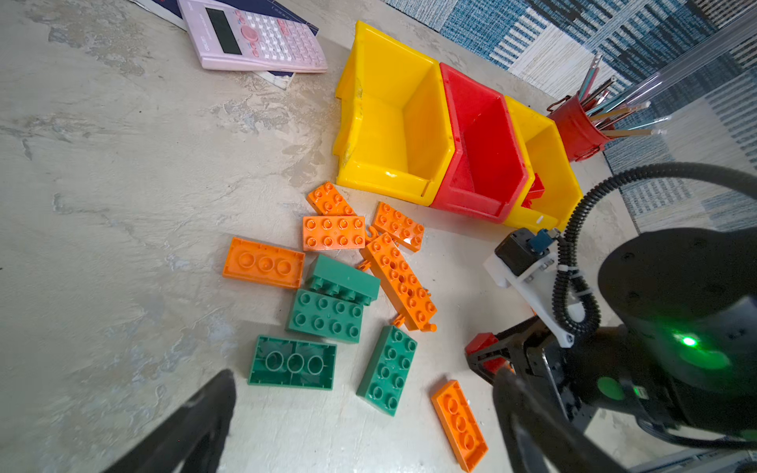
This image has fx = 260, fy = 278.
<question>Would moving the gripper left in the camera's view bring it closer to the orange lego at pixel (450,405)?</question>
<answer>No.</answer>
<question>Seen from the wrist camera, if the arm fetches the orange lego at pixel (450,405) and brings it back to the gripper's starting point, is the trip back a move to the left?</question>
<answer>Yes.</answer>
